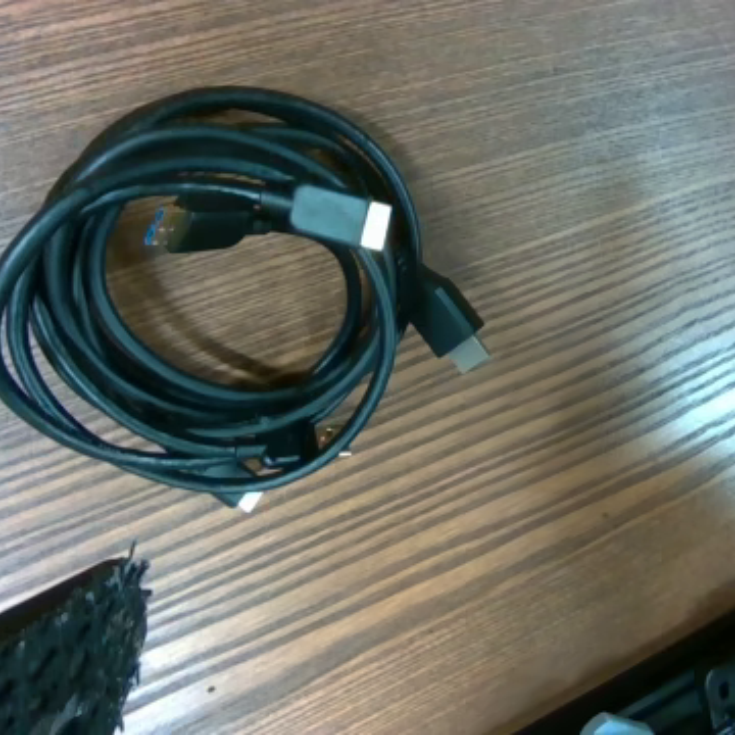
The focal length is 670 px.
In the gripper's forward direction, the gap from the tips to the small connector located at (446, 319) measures 143 mm.
